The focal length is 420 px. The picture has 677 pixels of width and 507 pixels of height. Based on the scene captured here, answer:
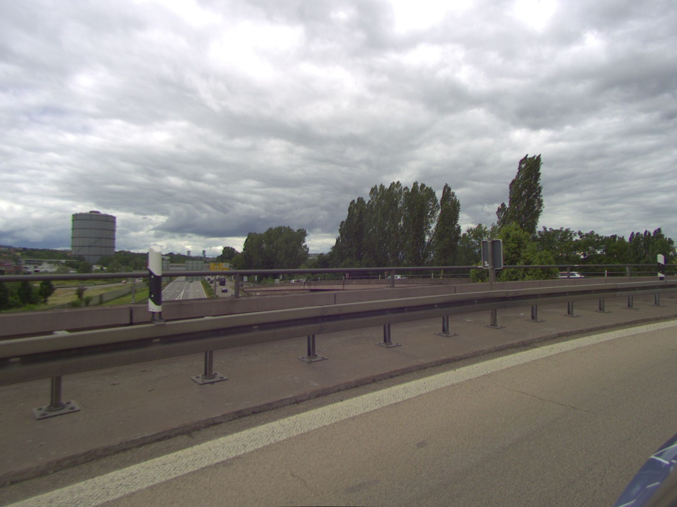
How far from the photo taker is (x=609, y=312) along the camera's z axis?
923 centimetres

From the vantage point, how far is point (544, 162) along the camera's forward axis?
54.0 metres

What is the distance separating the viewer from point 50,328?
51.7 meters

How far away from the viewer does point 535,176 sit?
5405 cm

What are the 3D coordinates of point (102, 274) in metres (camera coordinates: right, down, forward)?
(-2.52, 0.22, 4.43)

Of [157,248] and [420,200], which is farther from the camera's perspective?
[420,200]

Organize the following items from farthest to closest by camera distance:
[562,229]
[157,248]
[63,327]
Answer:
[63,327] → [562,229] → [157,248]

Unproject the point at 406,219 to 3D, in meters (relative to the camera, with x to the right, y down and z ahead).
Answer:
(12.31, -5.94, 76.26)

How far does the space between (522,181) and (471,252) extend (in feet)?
49.7

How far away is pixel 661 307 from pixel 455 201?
56.0m

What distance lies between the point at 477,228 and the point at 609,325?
6131 cm

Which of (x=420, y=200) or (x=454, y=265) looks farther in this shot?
(x=420, y=200)

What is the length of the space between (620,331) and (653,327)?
3.67 feet

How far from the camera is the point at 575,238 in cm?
5093

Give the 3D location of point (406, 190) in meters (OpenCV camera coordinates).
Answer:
(12.41, -11.06, 76.24)

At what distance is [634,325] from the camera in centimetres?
823

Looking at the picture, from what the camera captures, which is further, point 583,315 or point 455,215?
point 455,215

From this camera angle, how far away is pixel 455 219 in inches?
2538

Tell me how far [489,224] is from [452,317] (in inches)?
2499

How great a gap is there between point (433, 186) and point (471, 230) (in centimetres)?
1446

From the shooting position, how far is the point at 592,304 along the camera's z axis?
10501 mm

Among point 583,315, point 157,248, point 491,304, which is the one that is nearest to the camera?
point 157,248

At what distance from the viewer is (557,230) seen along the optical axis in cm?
5271
